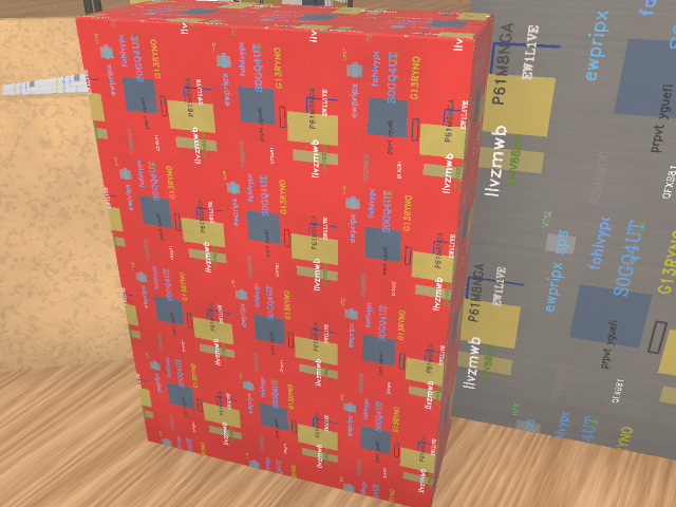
How far would I have to move to get from point (487, 243) to the box near (293, 227) in a straight line in mm? Reply in plain English.
=> As the crow flies, point (487, 243) to the box near (293, 227) is 107 millimetres.
How far would I have to move to get from point (1, 263) to point (47, 244) in a straight line in mm? Reply in plain English.
=> As the crow flies, point (1, 263) to point (47, 244) is 28 millimetres.
How far would I have to move to get from point (465, 24) to point (70, 371) in a straight line in mm? Reply in plain English.
=> As the crow flies, point (465, 24) to point (70, 371) is 318 millimetres.
How far would I have to move to get from point (295, 188) to point (341, 73) in a straight line in mm? Reply in plain English.
=> As the crow flies, point (295, 188) to point (341, 73) is 50 millimetres.
Can you tell how far the box near (293, 227) is from the camera in mm? Reply in plain English.
=> The camera sees the box near (293, 227) at a depth of 272 millimetres.
